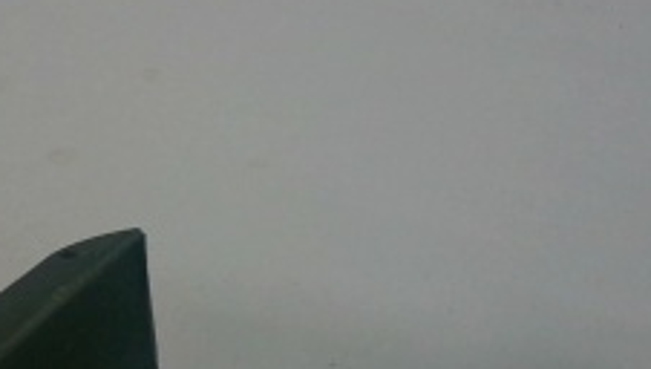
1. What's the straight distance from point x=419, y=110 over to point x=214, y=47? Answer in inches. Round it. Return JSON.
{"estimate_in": 3}
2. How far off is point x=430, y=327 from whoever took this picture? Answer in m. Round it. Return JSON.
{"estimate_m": 0.15}
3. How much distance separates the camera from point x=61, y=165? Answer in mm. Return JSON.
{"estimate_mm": 191}
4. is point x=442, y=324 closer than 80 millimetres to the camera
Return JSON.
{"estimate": false}
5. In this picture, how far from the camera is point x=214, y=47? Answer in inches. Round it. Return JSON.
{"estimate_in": 9}
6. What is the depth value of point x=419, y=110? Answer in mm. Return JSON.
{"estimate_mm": 203}
